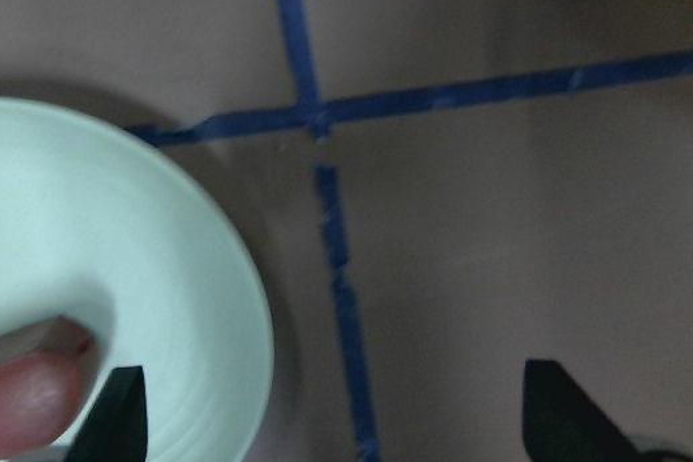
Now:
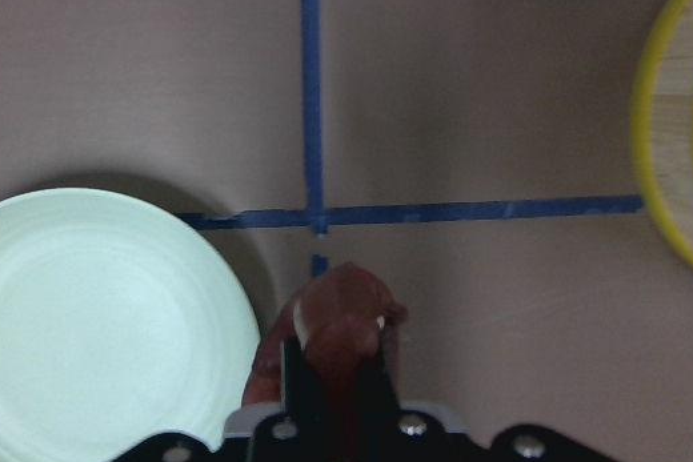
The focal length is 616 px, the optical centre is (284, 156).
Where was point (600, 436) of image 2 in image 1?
out of view
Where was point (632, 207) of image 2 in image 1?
out of view
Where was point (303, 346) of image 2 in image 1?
on the gripper
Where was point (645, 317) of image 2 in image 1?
out of view
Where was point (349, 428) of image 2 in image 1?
on the gripper
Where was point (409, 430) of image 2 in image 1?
on the gripper
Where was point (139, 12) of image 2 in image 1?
out of view
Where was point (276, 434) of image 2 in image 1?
on the gripper
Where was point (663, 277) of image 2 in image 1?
out of view
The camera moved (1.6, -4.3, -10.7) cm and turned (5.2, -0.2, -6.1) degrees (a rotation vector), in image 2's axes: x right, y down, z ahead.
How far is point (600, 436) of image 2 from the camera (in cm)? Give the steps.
In image 1: out of view, so can't triangulate
Estimated depth ≈ 36.4 cm
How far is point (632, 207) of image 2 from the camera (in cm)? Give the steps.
In image 1: out of view, so can't triangulate
Estimated depth ≈ 34.4 cm
